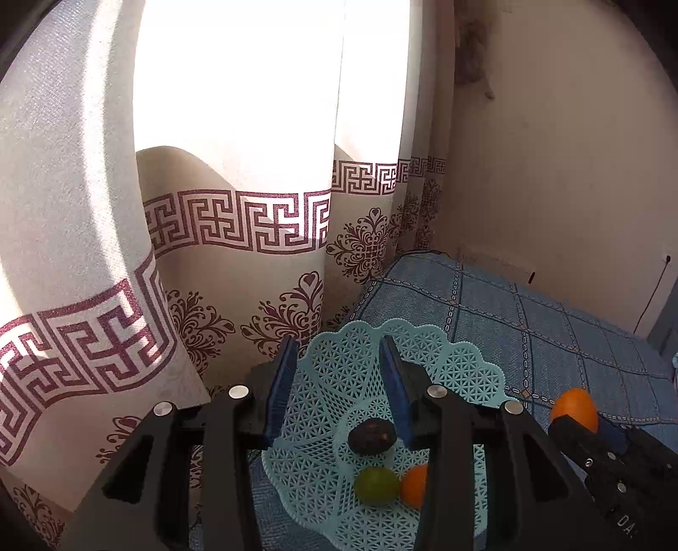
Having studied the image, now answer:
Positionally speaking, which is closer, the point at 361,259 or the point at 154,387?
the point at 154,387

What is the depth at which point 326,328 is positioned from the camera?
44.0 cm

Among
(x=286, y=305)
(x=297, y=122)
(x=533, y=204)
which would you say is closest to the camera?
(x=297, y=122)

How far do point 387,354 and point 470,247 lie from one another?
1.242m

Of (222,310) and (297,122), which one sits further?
(222,310)

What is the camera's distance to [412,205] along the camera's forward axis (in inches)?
24.95

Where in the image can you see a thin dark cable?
(651,296)

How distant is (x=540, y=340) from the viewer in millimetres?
309

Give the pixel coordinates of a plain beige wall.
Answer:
(551, 169)

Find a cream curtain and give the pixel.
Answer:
(237, 237)

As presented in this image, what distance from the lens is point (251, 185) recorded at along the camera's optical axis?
0.176 metres

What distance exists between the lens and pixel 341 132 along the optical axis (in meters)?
0.326

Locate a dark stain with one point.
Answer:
[474,46]

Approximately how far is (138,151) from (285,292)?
169mm

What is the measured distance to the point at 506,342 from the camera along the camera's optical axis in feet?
0.991

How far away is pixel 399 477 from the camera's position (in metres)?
0.168

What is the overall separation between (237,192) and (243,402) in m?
0.157

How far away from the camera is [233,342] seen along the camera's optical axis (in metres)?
0.270

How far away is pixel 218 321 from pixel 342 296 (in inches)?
9.78

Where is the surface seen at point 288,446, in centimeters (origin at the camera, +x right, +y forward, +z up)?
(-3.6, 16.6, -12.7)

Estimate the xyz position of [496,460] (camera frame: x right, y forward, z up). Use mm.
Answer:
(47, 52, -54)
